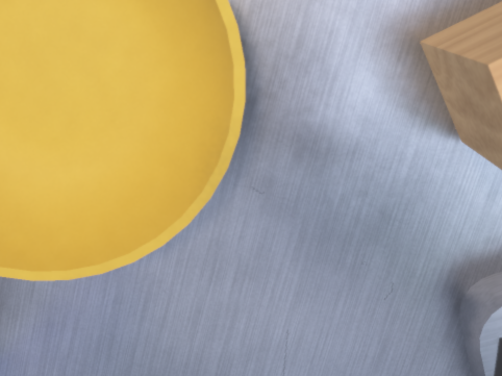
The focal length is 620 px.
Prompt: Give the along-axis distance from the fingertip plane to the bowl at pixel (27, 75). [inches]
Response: Roughly 3.4 in.

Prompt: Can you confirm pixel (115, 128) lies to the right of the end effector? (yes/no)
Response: No

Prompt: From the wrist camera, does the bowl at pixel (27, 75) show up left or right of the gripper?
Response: My answer: left.

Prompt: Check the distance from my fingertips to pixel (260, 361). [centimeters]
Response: Close to 11.1 cm.

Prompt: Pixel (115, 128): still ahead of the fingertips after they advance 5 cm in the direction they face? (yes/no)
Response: Yes

